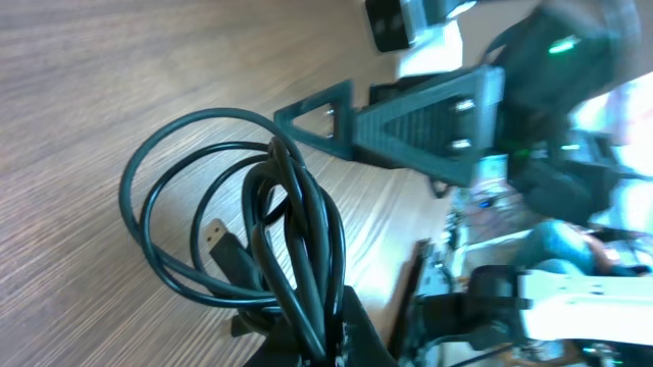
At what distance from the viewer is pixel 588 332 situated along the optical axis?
0.333 m

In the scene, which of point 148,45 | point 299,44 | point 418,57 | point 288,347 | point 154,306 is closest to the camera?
point 288,347

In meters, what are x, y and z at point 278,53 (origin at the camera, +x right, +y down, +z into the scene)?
(-0.073, -0.194, 0.489)

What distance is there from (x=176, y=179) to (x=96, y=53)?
0.137 m

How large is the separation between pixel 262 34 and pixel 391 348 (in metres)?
0.472

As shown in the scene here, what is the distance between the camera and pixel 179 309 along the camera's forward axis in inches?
10.92

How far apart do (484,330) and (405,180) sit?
0.999 feet

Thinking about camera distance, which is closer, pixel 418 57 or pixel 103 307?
pixel 418 57

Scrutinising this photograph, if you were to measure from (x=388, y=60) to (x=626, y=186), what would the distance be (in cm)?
59.8

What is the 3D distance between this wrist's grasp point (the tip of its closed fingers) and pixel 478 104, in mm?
135

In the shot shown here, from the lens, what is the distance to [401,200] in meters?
0.586

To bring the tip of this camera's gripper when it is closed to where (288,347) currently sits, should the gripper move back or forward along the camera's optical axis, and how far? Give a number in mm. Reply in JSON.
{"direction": "back", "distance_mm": 34}

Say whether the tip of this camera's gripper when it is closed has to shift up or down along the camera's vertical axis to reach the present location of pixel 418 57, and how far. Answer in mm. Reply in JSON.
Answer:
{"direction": "up", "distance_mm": 119}

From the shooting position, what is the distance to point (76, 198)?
0.832 feet

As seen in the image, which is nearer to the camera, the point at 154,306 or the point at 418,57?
the point at 418,57

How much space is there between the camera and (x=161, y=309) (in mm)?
268

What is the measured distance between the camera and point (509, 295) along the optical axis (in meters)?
0.366

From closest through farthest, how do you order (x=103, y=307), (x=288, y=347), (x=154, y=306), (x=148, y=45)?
(x=288, y=347), (x=103, y=307), (x=154, y=306), (x=148, y=45)

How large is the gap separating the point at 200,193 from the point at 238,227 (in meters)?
0.052

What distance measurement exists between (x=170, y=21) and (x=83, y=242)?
0.261m

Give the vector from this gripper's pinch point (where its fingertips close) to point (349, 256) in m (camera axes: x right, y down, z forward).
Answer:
(0.031, 0.063, 0.351)

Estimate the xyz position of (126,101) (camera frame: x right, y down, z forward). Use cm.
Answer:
(-18.8, -7.8, 30.7)

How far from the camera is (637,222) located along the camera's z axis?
0.830ft

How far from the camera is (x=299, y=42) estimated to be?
53.6 centimetres

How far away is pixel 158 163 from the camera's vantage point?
308 millimetres

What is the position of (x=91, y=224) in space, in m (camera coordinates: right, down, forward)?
(-0.184, 0.031, 0.255)

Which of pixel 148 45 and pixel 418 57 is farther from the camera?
pixel 148 45
